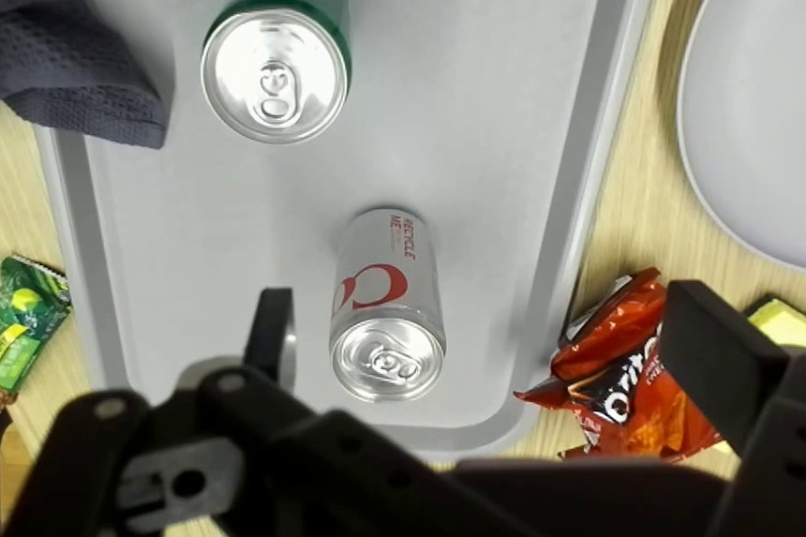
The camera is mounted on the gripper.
To grasp the silver Coke can at (391,308), the gripper must open about 5 cm.
The vector from the grey tray at (193,214) to the green Sprite can at (278,44) has a length of 18 cm.
From where the picture was taken, the silver Coke can at (391,308) is about 32 cm away.
The grey tray at (193,214) is at a depth of 41 cm.
Looking through the camera, the green Sprite can at (278,44) is about 24 cm away.
